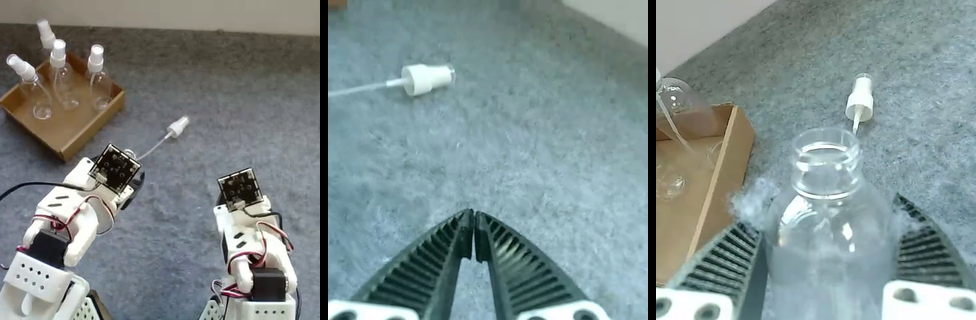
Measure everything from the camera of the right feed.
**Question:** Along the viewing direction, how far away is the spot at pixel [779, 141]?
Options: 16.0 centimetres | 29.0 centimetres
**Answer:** 29.0 centimetres

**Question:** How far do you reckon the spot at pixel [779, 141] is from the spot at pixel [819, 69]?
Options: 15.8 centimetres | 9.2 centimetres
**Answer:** 9.2 centimetres

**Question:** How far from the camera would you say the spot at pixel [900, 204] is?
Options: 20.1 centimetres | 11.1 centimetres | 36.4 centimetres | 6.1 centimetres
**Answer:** 11.1 centimetres

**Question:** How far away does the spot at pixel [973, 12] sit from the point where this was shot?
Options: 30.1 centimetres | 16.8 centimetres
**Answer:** 30.1 centimetres

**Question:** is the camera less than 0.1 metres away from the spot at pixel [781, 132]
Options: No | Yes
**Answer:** No

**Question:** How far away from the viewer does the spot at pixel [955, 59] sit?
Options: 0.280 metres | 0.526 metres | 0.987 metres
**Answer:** 0.280 metres

